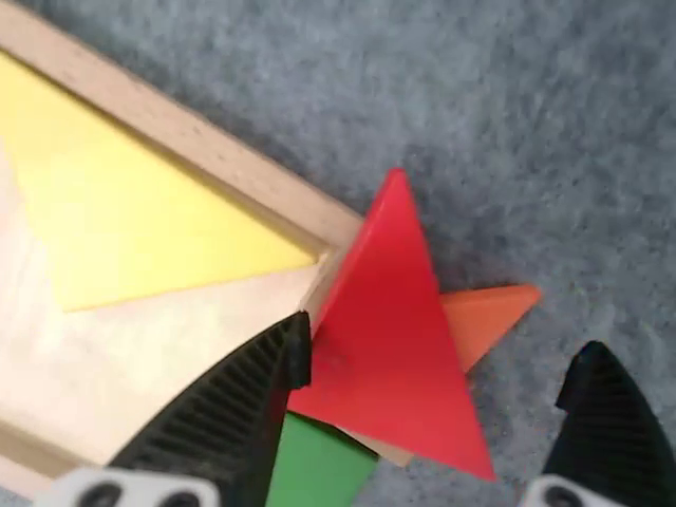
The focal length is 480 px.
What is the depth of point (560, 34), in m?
0.12
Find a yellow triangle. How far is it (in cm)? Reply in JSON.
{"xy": [130, 227], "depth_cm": 12.5}
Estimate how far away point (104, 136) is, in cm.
12.0
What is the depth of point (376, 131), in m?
0.13
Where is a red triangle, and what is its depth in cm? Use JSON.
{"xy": [388, 379], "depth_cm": 12.6}
